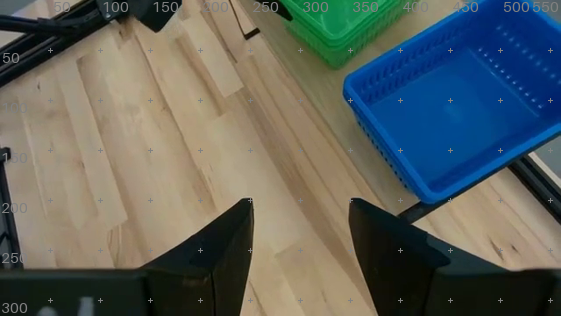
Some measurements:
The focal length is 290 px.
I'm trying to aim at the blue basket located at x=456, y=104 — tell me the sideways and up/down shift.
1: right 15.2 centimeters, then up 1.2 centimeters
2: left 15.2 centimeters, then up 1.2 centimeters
1
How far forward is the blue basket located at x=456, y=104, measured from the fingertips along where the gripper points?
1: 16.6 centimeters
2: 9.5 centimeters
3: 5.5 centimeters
1
